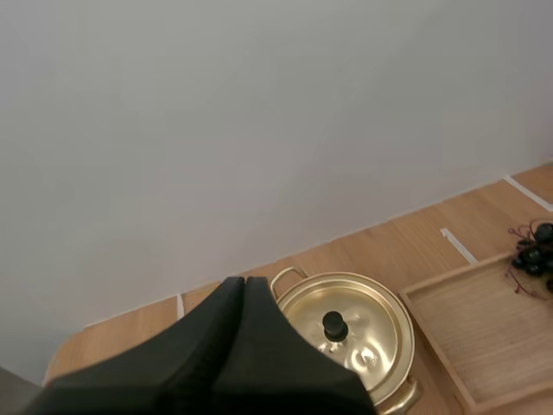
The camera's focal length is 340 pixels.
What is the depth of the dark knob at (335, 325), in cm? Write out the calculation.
True size: about 3.3 cm
Edges: (335, 311), (335, 341)
Apparent size = 341 - 311 = 30 px
Depth = focal length * true size / apparent size = 340 * 3.3 / 30 = 37.4 cm
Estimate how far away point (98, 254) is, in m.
0.47
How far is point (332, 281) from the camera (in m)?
0.44
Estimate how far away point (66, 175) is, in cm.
39.0
